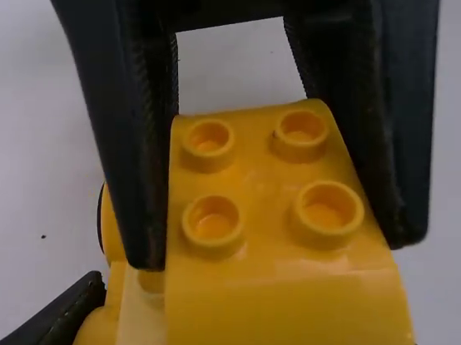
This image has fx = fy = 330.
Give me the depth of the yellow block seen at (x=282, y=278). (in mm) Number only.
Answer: 45
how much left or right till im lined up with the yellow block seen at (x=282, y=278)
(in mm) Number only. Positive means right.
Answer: 11
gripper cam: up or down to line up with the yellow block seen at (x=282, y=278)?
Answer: up
